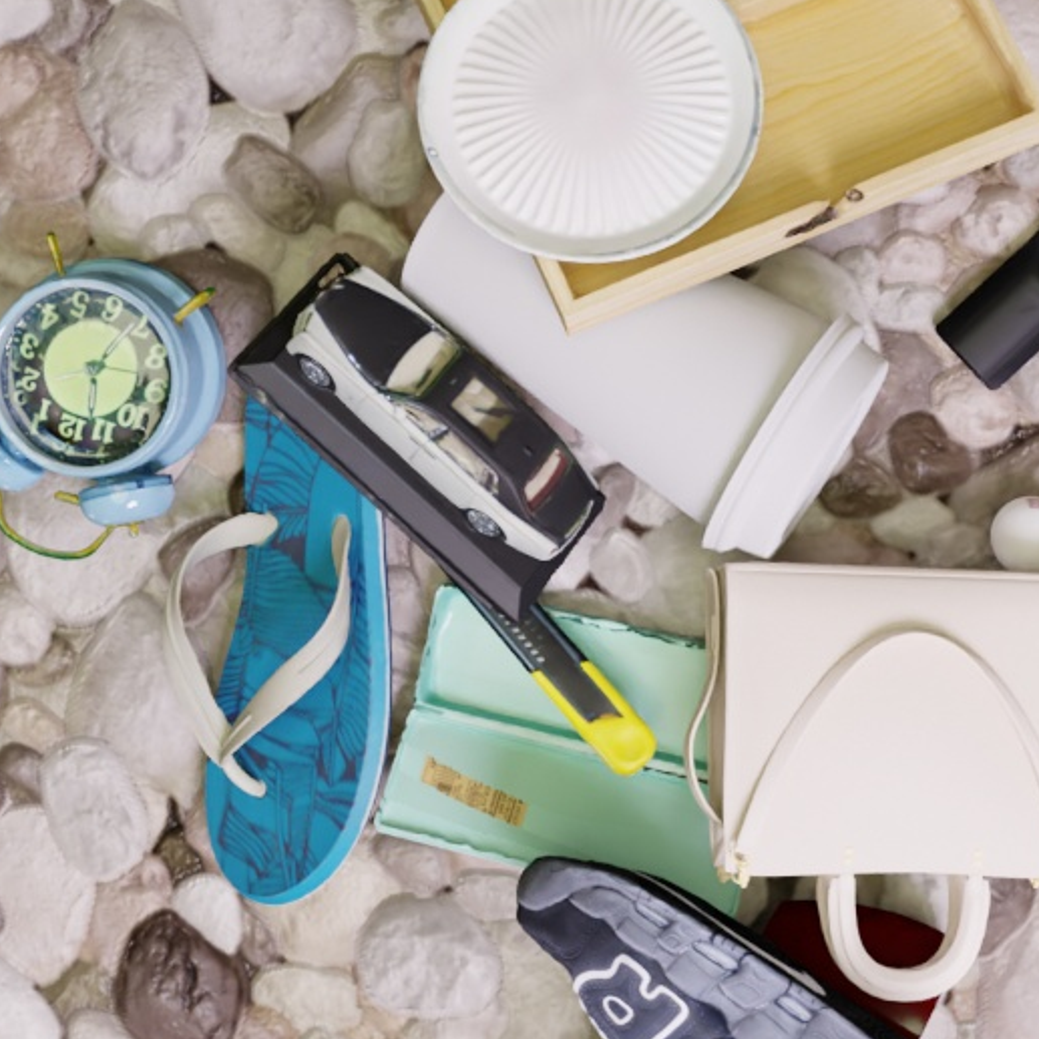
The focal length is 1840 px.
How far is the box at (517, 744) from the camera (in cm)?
93.4
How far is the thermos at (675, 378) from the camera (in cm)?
90.1
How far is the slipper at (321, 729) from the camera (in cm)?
92.0
